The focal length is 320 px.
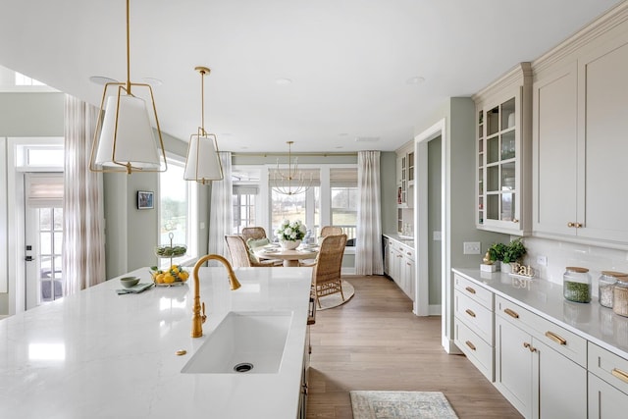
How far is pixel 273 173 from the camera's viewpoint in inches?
264

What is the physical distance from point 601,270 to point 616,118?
101 cm

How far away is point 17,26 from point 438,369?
3981 millimetres

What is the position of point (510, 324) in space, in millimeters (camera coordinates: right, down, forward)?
(1388, 810, 2246)

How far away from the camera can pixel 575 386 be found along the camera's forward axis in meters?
1.67

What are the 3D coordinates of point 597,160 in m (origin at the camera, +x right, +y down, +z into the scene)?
(1.68, -0.29, 1.89)

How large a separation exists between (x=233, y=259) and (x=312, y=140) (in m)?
2.39

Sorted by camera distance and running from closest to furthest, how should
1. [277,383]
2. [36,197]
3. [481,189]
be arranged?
[277,383], [481,189], [36,197]

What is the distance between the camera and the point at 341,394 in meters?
2.53

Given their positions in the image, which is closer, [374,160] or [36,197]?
[36,197]

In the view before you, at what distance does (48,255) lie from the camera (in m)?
4.03

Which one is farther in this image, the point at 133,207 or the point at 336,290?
the point at 336,290

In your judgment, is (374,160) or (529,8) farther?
(374,160)

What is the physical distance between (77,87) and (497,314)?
4.05m

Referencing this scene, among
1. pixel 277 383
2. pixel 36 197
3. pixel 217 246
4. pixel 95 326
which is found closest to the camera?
pixel 277 383

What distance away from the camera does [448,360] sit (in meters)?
3.08

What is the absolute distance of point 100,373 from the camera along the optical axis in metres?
1.10

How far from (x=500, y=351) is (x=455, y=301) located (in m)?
0.78

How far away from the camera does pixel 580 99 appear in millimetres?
1988

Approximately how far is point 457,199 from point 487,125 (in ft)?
2.46

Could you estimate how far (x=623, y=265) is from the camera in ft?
6.53

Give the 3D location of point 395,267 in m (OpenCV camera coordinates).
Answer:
(1.45, 1.03, 5.65)

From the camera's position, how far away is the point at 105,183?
3.92 metres
